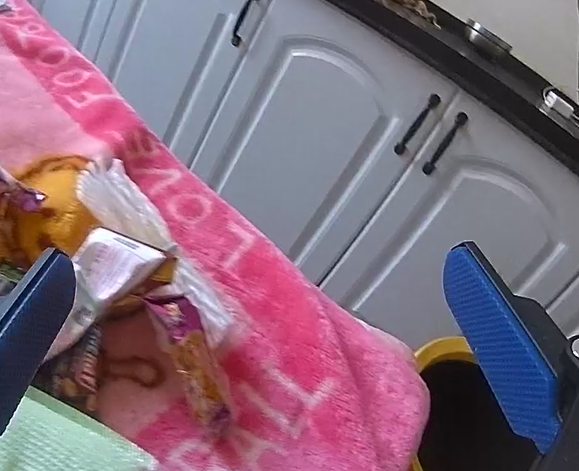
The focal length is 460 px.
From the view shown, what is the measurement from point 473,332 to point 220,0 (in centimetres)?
90.9

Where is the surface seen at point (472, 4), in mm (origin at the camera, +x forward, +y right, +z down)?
(1088, 535, -620)

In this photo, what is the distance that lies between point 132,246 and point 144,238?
0.104 ft

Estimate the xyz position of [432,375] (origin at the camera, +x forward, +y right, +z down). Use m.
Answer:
(0.511, 0.170, 0.173)

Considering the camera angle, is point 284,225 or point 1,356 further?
point 284,225

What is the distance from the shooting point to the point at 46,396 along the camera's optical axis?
0.18 metres

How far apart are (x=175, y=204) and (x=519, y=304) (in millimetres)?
312

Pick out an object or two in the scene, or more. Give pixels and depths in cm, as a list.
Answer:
- pink blanket (254, 370): 28.8 cm
- pale green cloth (62, 465): 15.5 cm

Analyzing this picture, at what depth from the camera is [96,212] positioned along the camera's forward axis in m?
0.29

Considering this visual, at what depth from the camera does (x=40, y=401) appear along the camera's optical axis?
0.580 feet

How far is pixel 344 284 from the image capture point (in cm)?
96.2

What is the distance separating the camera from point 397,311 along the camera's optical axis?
928 mm

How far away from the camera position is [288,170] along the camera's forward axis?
36.15 inches

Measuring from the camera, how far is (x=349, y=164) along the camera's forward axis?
2.803 ft

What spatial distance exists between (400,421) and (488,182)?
56.1 centimetres

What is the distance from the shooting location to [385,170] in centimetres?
82.6

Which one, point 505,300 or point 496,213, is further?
point 496,213

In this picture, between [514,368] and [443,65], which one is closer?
[514,368]
